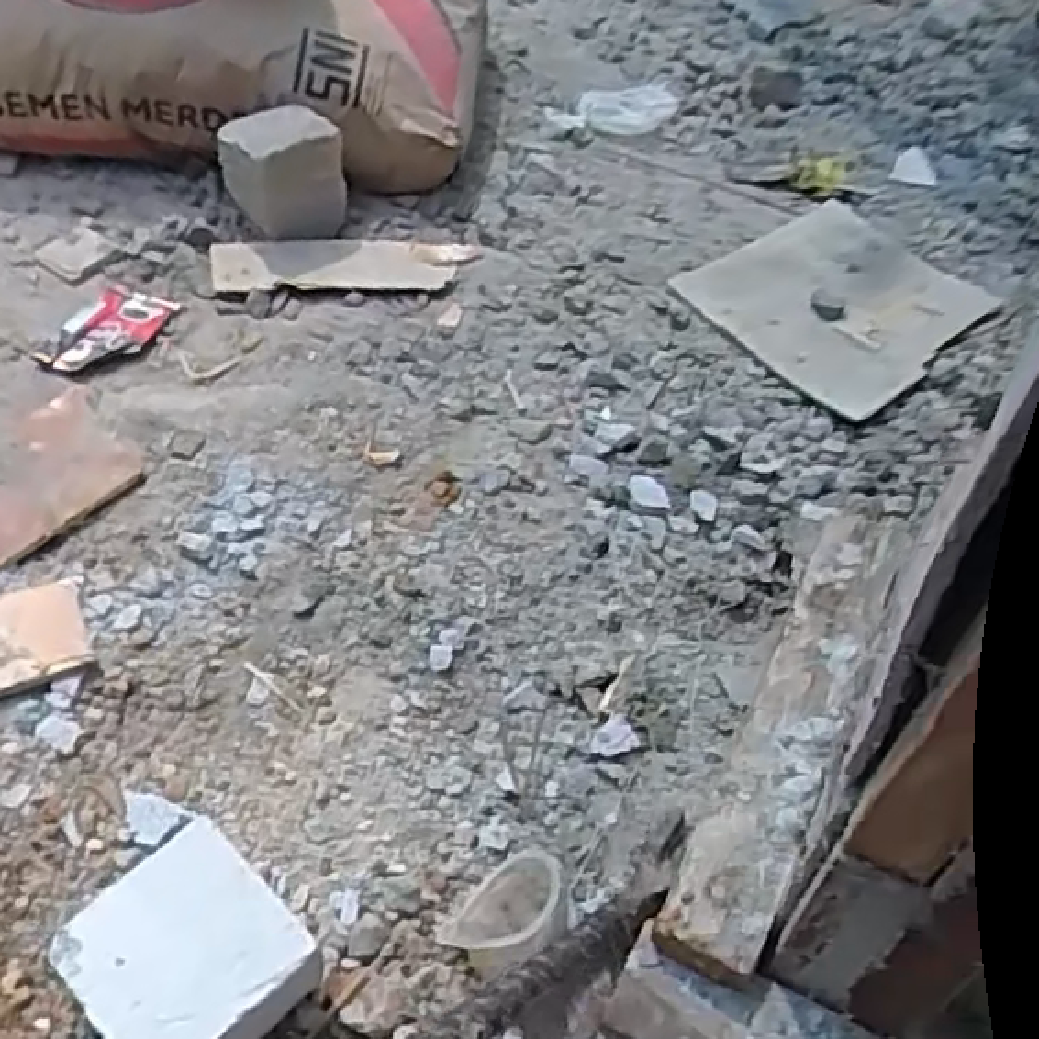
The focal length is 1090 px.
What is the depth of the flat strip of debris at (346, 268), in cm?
97.4
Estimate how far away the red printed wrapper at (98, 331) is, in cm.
90.2
